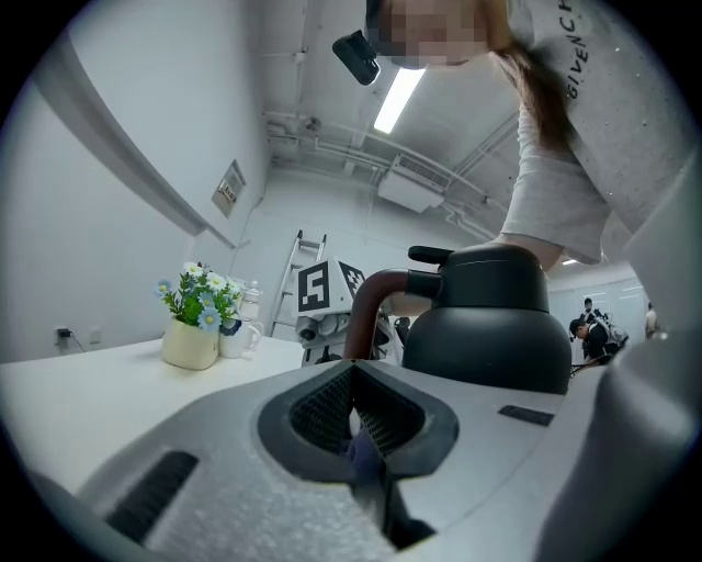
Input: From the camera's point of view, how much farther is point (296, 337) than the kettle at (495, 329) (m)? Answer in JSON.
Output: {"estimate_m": 1.95}
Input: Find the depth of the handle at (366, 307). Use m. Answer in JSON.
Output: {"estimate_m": 0.13}
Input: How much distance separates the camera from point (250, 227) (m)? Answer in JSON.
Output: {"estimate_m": 2.13}
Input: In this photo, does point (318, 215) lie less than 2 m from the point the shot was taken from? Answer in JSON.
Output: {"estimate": false}
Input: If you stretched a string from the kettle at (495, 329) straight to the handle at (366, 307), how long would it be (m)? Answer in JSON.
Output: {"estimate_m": 0.09}
